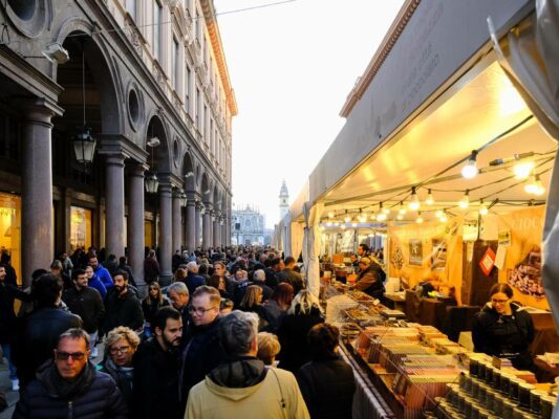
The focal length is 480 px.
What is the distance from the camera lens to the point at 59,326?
4231 mm

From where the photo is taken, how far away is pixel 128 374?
3.77 meters

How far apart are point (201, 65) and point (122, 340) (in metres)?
29.7

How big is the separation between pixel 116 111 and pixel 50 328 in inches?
368

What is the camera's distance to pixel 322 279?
1442 cm

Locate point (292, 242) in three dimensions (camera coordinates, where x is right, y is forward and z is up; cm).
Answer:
(49, 1847, -128)

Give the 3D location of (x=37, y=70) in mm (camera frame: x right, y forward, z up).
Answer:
(-4030, 7928, 2312)

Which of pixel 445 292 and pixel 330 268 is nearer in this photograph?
pixel 445 292

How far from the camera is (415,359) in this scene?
490cm

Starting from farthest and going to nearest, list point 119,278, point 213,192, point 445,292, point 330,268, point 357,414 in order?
point 213,192, point 330,268, point 445,292, point 119,278, point 357,414

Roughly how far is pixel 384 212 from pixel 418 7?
1032cm

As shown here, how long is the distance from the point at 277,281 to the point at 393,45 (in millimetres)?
5744

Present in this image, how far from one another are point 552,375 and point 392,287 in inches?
342

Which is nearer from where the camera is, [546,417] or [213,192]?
[546,417]

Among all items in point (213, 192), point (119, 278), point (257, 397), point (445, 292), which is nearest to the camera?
point (257, 397)

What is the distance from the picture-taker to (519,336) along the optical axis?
19.6ft

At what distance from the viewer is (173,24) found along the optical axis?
21.0 metres

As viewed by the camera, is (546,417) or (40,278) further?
(40,278)

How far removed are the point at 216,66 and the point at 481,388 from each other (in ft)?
155

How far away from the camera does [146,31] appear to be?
16.2 meters

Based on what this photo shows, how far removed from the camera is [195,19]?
29946mm

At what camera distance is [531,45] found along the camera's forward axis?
5.85ft

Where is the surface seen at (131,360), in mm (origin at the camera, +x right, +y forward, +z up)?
(-1187, 3824, -1217)
